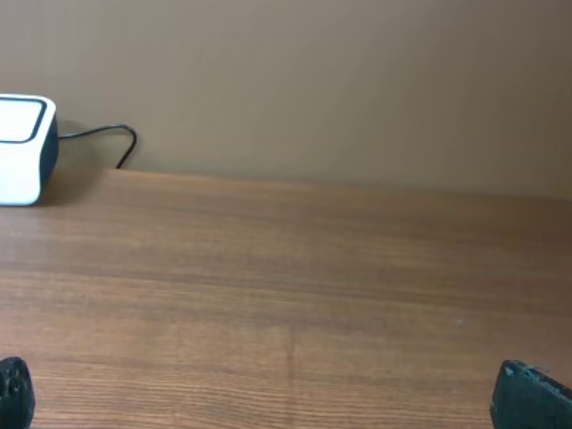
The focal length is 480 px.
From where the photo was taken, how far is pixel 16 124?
1.649 feet

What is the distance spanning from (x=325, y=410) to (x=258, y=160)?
1.267ft

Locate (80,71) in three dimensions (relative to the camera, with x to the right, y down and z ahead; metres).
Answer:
(-0.253, -0.176, 0.570)

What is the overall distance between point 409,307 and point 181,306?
0.647 feet

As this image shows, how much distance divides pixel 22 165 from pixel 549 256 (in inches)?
22.69

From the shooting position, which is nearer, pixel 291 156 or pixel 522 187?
pixel 291 156

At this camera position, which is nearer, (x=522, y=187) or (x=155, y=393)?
(x=155, y=393)

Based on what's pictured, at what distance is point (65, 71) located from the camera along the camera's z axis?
1.861 ft

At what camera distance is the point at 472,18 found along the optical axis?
58.0cm

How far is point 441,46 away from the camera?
592mm

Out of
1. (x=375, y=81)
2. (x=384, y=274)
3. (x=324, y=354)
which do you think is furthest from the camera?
(x=375, y=81)

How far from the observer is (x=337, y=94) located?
1.996ft

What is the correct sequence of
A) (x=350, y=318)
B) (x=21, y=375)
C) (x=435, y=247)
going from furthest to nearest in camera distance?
(x=435, y=247) > (x=350, y=318) > (x=21, y=375)

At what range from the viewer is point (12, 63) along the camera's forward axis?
558 millimetres

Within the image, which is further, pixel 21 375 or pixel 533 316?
pixel 533 316

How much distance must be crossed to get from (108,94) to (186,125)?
10.3 centimetres

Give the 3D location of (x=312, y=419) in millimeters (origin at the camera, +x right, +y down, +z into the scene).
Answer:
(17, 131, 307)

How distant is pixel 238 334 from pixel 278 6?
38.7 centimetres

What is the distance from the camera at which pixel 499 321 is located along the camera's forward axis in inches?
16.77

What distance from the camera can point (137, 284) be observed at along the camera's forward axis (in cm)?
40.5

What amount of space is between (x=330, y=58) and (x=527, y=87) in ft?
0.853

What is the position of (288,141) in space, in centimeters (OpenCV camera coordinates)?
(0.3, -9.6, 63.0)

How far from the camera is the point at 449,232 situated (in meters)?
0.564
